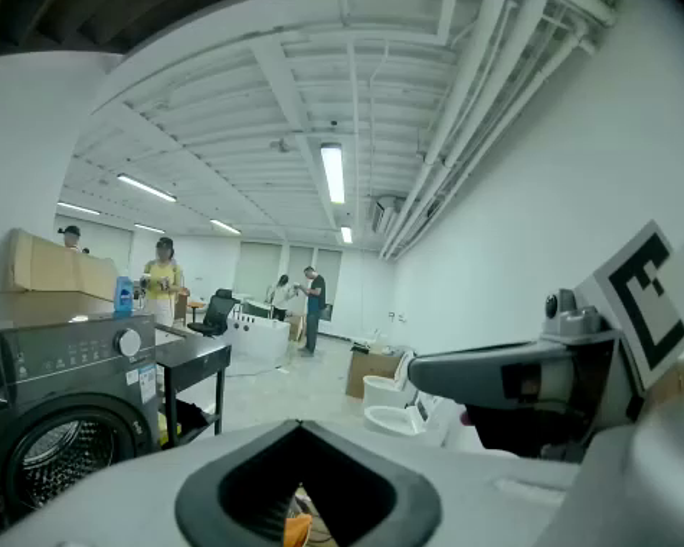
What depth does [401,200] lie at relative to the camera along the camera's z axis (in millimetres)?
3160

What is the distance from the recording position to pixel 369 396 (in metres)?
2.096

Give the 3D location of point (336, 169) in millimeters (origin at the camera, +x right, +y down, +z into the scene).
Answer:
(-32, -1023, 2094)

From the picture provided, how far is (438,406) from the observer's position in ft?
4.231

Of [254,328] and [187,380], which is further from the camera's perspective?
[254,328]

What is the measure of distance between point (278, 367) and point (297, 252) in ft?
8.261

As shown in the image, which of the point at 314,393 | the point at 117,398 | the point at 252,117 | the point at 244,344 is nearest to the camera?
the point at 117,398

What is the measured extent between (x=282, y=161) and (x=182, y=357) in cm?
256.9

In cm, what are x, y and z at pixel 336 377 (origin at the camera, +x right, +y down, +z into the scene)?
(-4.6, 152.2, 295.1)

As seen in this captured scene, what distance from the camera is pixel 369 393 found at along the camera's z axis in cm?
210.0

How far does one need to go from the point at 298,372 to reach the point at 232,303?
1.546 meters

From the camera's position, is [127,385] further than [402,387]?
No

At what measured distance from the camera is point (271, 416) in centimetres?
162.2

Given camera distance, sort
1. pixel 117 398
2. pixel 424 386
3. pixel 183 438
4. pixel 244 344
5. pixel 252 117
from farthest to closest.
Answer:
pixel 244 344
pixel 252 117
pixel 183 438
pixel 117 398
pixel 424 386

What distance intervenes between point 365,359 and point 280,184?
278.2 centimetres

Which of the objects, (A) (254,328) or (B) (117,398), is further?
(A) (254,328)

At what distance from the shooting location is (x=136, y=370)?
0.340 metres

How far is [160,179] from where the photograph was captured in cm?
279.1

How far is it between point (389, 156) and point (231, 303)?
118.00 inches

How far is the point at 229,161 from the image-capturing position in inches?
101.69

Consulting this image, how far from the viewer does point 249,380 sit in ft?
7.252

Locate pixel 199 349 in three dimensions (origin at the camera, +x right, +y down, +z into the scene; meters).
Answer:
(-0.747, 0.386, 0.935)

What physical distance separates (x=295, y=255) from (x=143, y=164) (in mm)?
3220
